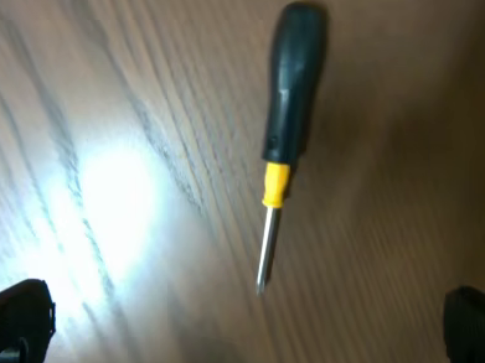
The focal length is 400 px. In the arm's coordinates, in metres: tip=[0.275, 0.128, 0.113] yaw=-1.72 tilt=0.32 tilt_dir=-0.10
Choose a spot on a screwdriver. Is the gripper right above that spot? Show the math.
Screwdriver: pixel (300, 31)
Spot straight below the gripper: (250, 193)
Gap right in the image ≈ 0.023 m
Gap up in the image ≈ 0.082 m
Image right, in the arm's axes = (cos(yaw), sin(yaw)) = (cos(-1.72), sin(-1.72)) = (-0.149, -0.989)
Image up, in the arm's axes = (-sin(yaw), cos(yaw)) = (0.989, -0.149)
Move = gap right · image right + gap up · image up = 0.023 · (-0.149, -0.989) + 0.082 · (0.989, -0.149) = (0.078, -0.035) m
Goal = tip + move = (0.275, 0.128) + (0.078, -0.035) = (0.353, 0.093) m
Length of the move = √(0.078² + (-0.035)²) = 0.085 m
Lined up (within 0.02 m)? 0.085 ≥ 0.02, so no
